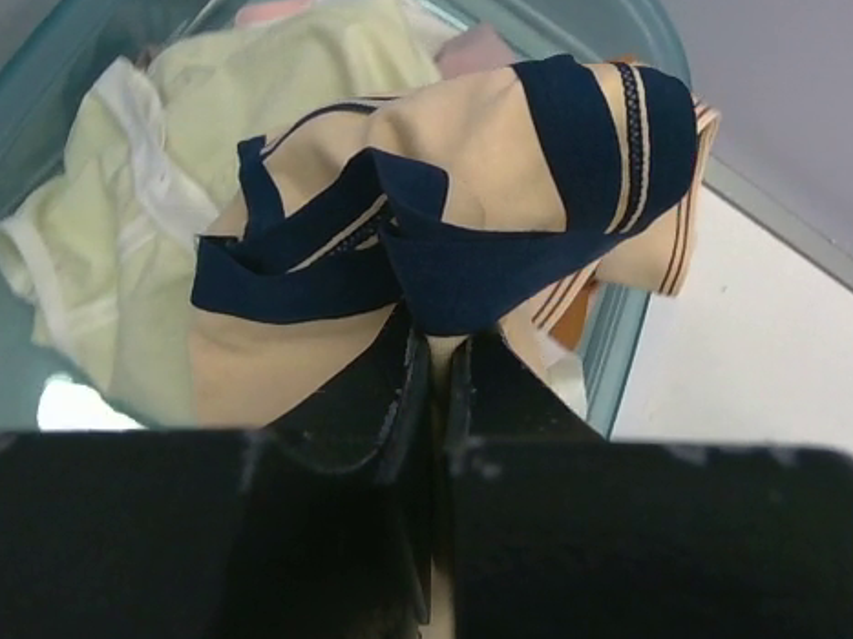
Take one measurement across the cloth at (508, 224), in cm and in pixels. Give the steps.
Real span ≈ 9.5 cm
Endpoints: (196, 275), (683, 196)
Apparent span = √((683 - 196)² + (275 - 196)²) = 493 px
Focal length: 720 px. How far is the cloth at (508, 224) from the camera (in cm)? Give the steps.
Depth = focal length × real span / apparent span = 720 × 9.5 / 493 = 13.9 cm
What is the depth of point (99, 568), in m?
0.03
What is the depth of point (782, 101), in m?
0.40
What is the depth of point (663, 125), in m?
0.13
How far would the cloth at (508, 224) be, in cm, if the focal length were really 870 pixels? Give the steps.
Depth = focal length × real span / apparent span = 870 × 9.5 / 493 = 16.8 cm
